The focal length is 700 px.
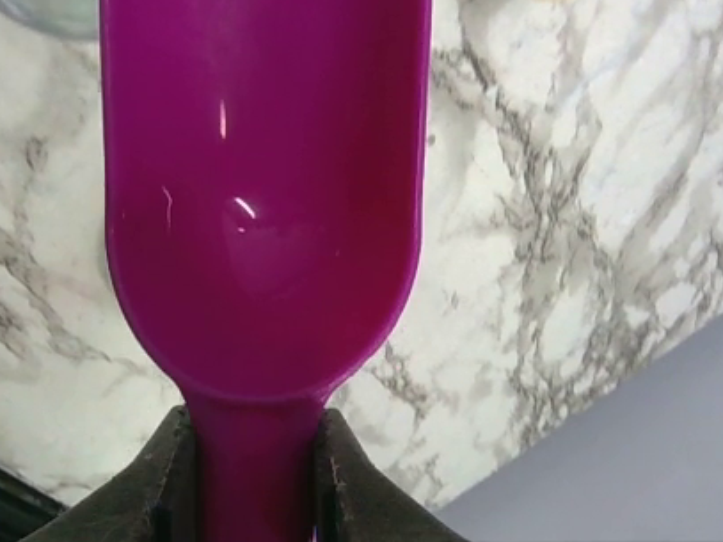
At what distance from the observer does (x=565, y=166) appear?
0.42m

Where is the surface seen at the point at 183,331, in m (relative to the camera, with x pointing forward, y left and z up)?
(0.121, 0.032, -0.011)

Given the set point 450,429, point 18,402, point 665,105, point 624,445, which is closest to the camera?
point 18,402

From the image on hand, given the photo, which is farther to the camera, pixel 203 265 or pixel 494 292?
pixel 494 292

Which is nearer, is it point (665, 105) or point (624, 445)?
point (665, 105)

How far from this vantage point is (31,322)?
0.972 feet

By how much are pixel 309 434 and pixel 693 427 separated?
1.954ft

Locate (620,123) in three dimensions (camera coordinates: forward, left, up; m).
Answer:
(0.422, -0.147, 0.083)

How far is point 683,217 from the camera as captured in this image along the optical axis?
52.1 centimetres

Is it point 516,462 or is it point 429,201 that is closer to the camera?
point 429,201

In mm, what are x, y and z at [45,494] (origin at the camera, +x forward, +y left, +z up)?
(362, 175, -124)

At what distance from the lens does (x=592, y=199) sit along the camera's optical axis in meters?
0.45

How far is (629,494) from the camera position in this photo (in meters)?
0.61

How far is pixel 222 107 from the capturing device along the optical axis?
0.12 metres

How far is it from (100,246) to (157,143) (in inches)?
7.44

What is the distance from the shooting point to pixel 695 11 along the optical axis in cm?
39.8

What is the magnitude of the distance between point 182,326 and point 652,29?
35.1cm

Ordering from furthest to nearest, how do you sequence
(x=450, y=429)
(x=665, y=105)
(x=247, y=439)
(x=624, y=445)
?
1. (x=624, y=445)
2. (x=450, y=429)
3. (x=665, y=105)
4. (x=247, y=439)

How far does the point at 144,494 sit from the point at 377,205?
6.3 cm

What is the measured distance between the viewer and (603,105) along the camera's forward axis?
1.330 ft

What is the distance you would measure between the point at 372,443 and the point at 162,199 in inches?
15.81

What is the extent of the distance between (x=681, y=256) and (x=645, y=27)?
22.7 centimetres

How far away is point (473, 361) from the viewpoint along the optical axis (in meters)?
0.50
